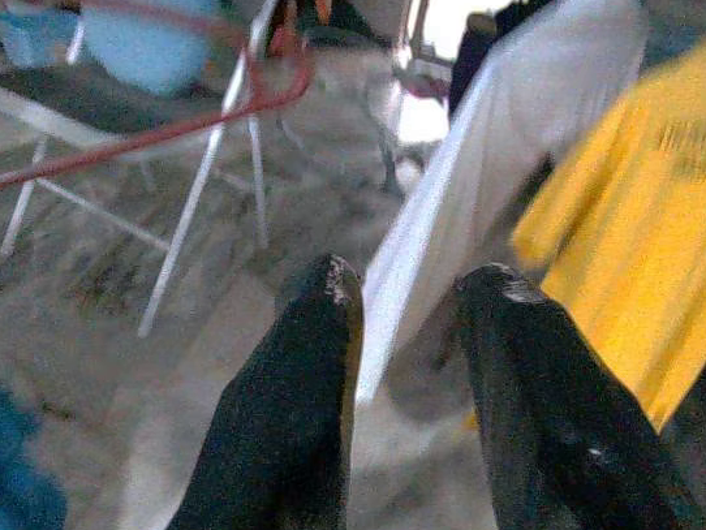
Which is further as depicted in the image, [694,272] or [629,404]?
[694,272]

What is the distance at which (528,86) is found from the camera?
0.68m

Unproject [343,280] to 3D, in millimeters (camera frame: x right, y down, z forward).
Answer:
(-2, 3, 85)

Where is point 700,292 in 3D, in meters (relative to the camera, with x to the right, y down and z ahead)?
(0.477, 0.038, 0.705)

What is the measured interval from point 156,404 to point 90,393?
11.7 cm

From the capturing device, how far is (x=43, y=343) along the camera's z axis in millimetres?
1006

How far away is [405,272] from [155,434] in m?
0.51

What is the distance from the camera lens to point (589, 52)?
26.53 inches

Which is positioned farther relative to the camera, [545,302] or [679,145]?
[679,145]

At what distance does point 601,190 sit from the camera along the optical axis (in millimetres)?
600

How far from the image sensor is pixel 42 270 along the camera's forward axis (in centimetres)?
116.0

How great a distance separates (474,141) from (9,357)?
896 mm

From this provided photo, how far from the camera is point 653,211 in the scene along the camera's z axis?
2.043 ft

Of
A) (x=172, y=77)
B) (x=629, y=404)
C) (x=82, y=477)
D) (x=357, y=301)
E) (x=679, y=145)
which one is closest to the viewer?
(x=629, y=404)

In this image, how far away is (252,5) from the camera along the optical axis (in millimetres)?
970

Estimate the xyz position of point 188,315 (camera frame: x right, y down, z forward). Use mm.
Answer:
(-349, 109, 1124)

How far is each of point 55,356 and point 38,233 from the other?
404mm

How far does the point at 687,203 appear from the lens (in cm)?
62.8

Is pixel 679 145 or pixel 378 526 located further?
pixel 378 526

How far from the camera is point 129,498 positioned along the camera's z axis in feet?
2.68

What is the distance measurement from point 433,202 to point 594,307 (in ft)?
0.84

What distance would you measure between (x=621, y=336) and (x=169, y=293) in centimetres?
90.1

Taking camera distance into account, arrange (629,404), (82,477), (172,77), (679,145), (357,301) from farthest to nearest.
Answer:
(172,77) > (82,477) > (679,145) > (357,301) > (629,404)
